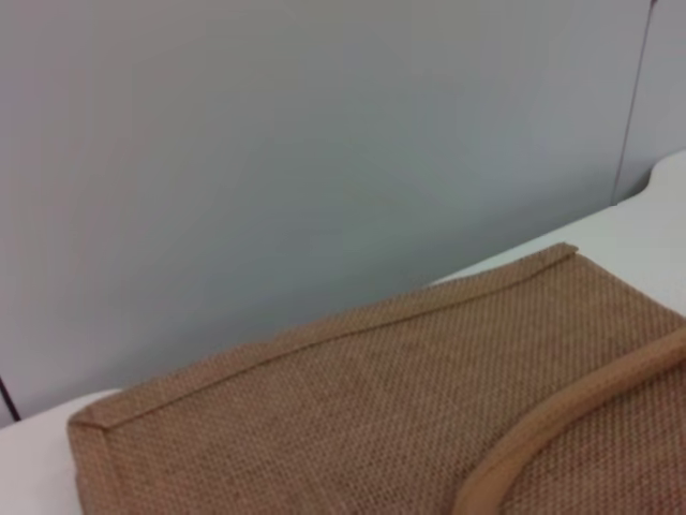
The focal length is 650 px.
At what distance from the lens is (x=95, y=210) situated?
26.1 centimetres

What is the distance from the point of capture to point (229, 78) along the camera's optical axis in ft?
0.86

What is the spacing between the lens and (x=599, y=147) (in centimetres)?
39.8

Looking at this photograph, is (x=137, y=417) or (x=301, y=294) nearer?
(x=137, y=417)

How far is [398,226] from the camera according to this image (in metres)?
0.34

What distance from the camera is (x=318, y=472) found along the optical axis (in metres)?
0.23

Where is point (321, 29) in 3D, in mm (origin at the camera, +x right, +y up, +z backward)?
(-6, 96, -273)

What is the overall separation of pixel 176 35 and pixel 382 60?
0.308 ft

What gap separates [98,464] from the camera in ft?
0.78

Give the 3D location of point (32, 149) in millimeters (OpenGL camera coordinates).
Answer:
(-110, 40, -239)

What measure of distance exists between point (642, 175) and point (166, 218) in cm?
31.5

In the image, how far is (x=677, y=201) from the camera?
384 millimetres

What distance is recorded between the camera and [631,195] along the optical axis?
43.7 centimetres

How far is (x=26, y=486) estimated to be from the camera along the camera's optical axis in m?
0.24

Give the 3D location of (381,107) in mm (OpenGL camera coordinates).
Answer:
(21, 71, -305)

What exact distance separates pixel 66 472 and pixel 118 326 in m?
0.07

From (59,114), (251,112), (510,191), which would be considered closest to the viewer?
(59,114)

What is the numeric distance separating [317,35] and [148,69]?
0.235 ft

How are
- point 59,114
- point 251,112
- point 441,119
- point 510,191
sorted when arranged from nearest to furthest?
point 59,114, point 251,112, point 441,119, point 510,191

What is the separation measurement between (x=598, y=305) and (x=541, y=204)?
0.11 meters

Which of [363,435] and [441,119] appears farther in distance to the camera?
[441,119]

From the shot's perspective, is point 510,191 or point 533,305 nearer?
point 533,305

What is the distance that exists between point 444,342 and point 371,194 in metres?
0.09
